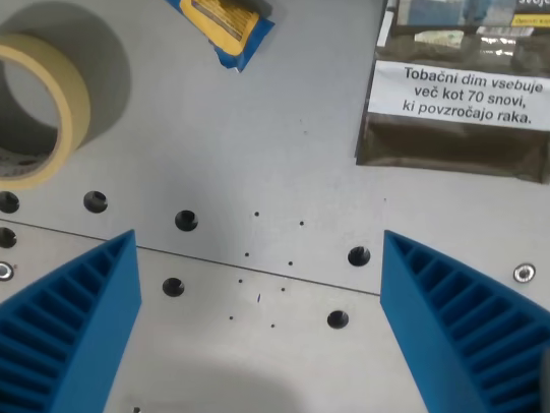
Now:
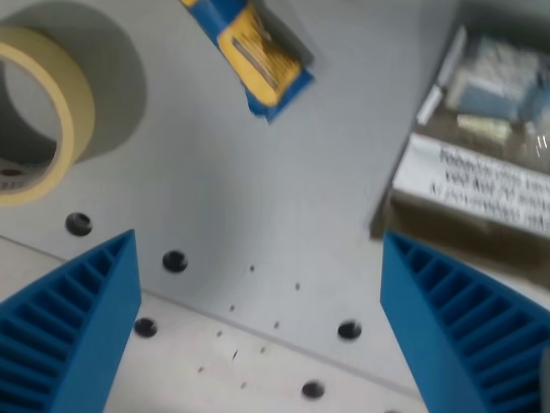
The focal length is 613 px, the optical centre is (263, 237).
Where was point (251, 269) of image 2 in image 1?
[256, 214]
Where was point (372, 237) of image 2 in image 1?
[359, 162]
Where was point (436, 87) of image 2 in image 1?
[388, 10]
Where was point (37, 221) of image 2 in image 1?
[59, 205]
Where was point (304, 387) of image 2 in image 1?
[328, 318]
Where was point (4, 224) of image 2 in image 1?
[32, 213]
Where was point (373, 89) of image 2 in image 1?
[331, 23]
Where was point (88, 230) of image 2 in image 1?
[105, 206]
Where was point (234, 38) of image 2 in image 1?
[192, 0]
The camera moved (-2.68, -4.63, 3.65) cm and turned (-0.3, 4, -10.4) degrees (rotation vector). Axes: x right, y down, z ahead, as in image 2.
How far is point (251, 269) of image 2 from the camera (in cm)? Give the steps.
Same point in image 1: (256, 214)
Lens distortion: small
Without the rotation = (256, 214) rotated by (0.3, -4, 10.4) degrees = (218, 206)
Parallax in y = 206 - 269 = -63 px
Pixels from centre = 206 - 237 = -31 px
Depth = (focal length × move down - pixels from centre × move ahead) / parallax = (613 × (-4.63) - (-31) × 3.65) / (-63) = (-2838.19 - (-113.15)) / (-63) = -2725.04 / (-63) = 43.3 cm
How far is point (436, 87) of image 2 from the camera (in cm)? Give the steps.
Same point in image 1: (388, 10)
Lens distortion: small
Without the rotation = (388, 10) rotated by (0.3, -4, 10.4) degrees = (383, 32)
Parallax in y = 32 - 87 = -55 px
Pixels from centre = 32 - 237 = -205 px
Depth = (focal length × move down - pixels from centre × move ahead) / parallax = (613 × (-4.63) - (-205) × 3.65) / (-55) = (-2838.19 - (-748.25)) / (-55) = -2089.94 / (-55) = 38.0 cm
